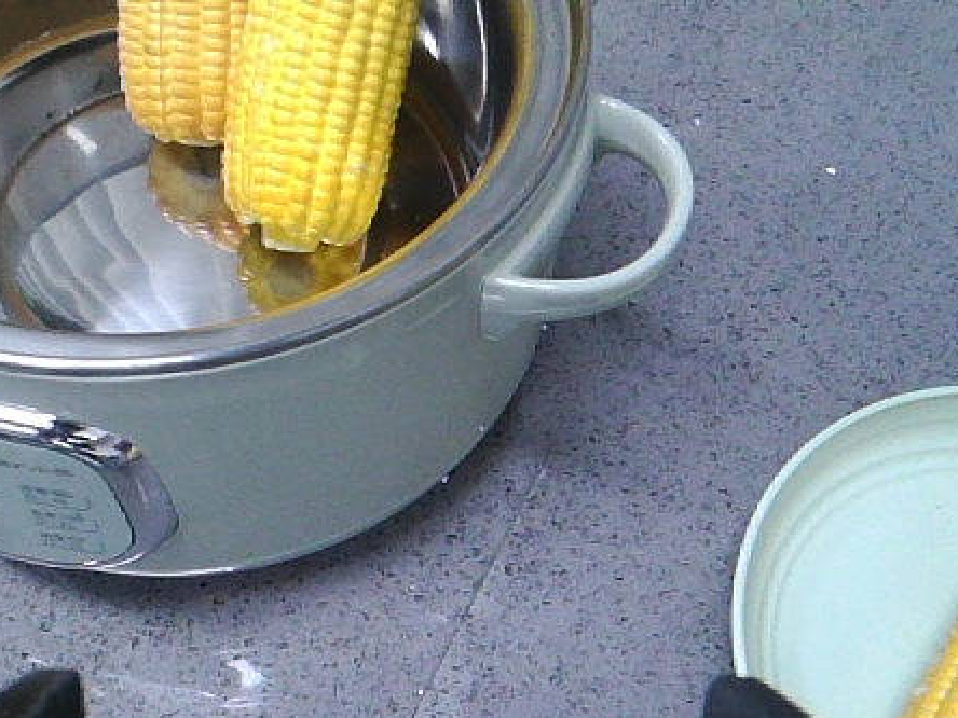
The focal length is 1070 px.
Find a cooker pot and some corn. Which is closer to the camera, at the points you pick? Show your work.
Cooker pot: at (39, 365), depth ≈ 23.6 cm
Corn: at (322, 65), depth ≈ 30.3 cm
Depths: 23.6 < 30.3
Closer to the camera: cooker pot
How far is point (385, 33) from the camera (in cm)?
30.6
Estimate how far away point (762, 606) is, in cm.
34.3
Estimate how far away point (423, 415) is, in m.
0.294
